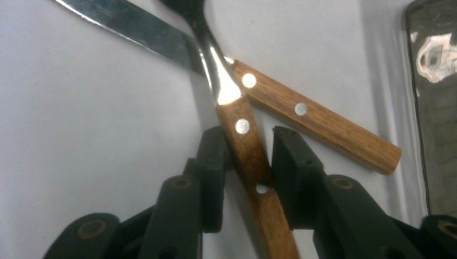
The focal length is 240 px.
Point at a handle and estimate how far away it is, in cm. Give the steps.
Pixel: (302, 112)
Edges: (305, 132), (320, 106)
Size in pixels = sqrt((320 - 305)^2 + (132 - 106)^2) = 30 px
Real size: about 1.4 cm
Depth = focal length * real size / size in pixels = 240 * 1.4 / 30 = 11.2 cm
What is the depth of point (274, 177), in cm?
8.7
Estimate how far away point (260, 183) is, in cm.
8.7
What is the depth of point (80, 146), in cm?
10.0
